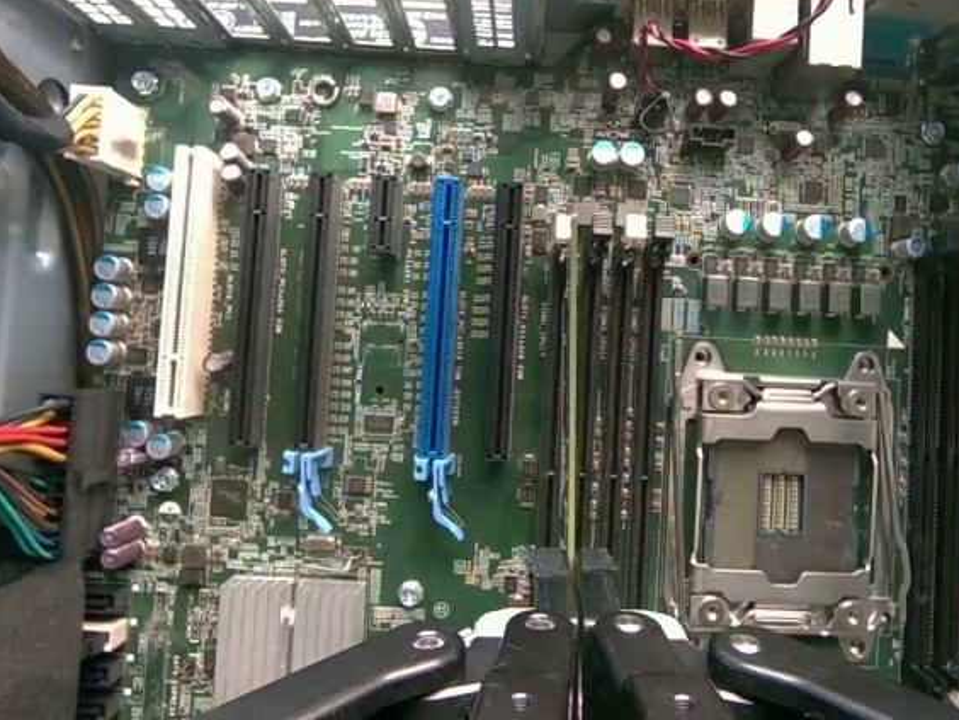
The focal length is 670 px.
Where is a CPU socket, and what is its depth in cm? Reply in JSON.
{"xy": [786, 491], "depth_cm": 22.5}
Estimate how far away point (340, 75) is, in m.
0.230
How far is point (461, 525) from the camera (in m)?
0.223
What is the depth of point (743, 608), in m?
0.221
